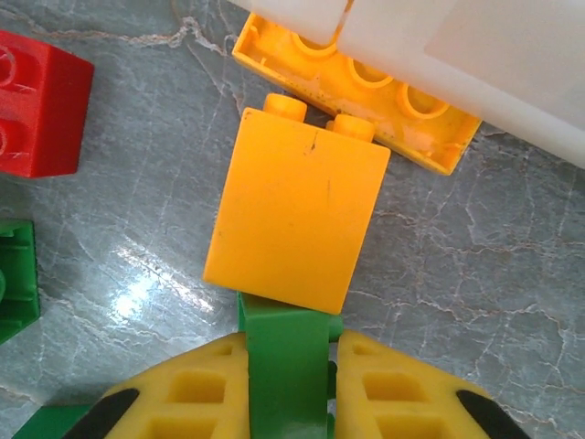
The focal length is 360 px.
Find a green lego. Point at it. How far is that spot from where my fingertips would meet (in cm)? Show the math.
Where the fingertips would meet: at (297, 351), depth ≈ 9.3 cm
Green lego: at (19, 293), depth ≈ 10.6 cm
Ahead = object depth − fingertip depth = 10.6 − 9.3 = 1.3 cm
Right of the fingertips ≈ -8.4 cm
Down from the fingertips ≈ -1.2 cm
Total distance = √(ahead² + right² + down²) = √(1.3² + (-8.4)² + (-1.2)²) = 8.6 cm
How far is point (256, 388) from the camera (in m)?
0.077
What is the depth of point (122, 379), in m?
0.116
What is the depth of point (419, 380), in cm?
6.8
